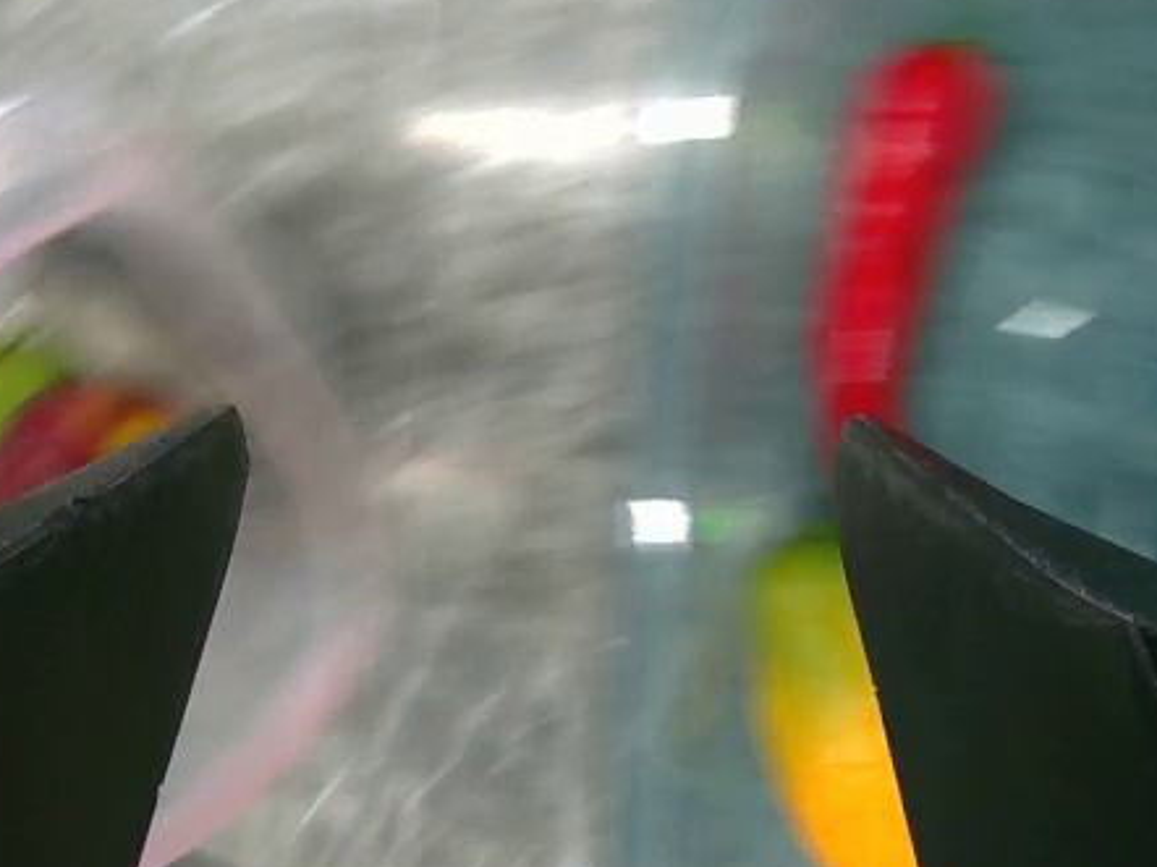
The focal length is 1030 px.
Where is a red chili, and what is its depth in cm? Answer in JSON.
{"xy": [927, 106], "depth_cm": 27.1}
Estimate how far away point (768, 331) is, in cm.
32.6
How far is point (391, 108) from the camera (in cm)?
37.6
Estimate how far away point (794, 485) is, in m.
0.326
